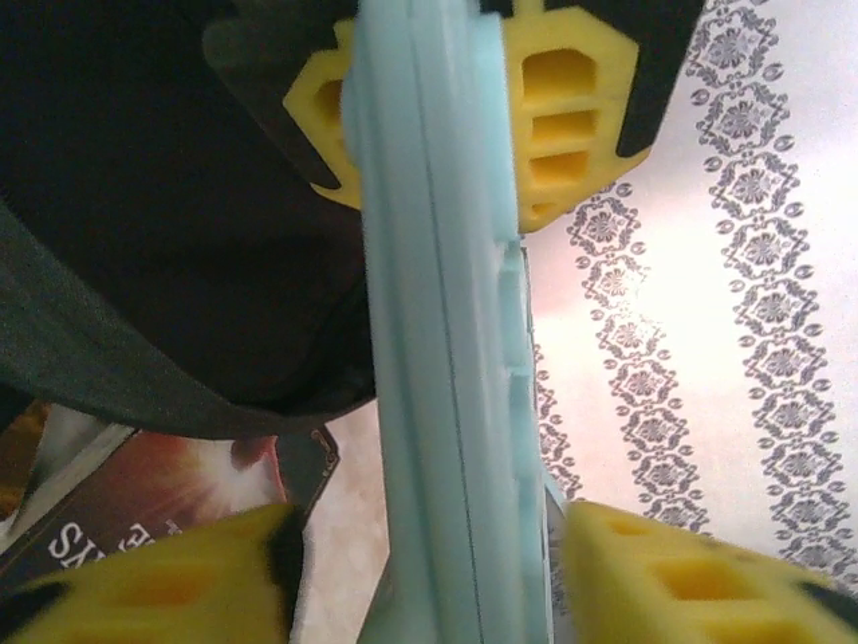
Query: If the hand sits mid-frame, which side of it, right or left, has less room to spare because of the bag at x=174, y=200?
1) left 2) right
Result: 1
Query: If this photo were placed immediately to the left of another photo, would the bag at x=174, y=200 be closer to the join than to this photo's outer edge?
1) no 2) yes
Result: 1
